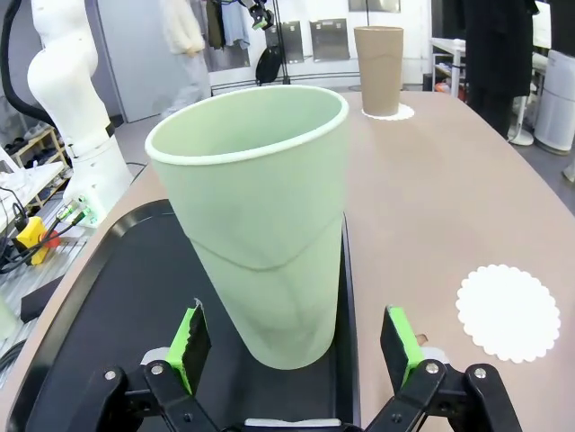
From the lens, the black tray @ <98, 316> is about 0.255 meters away.
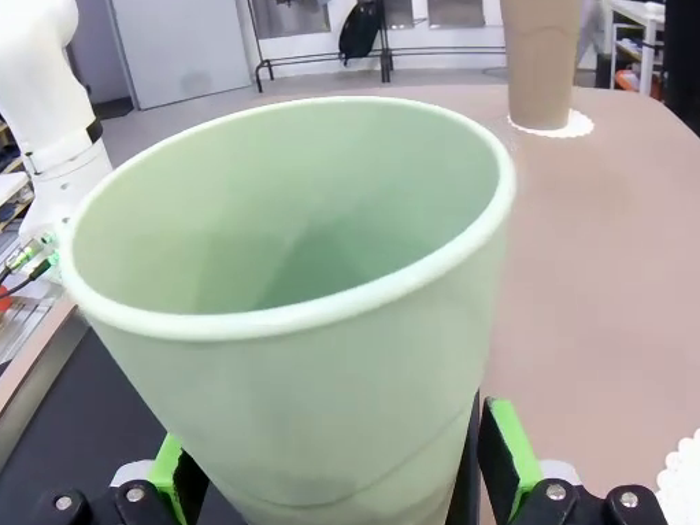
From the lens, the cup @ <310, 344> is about 0.058 meters away.
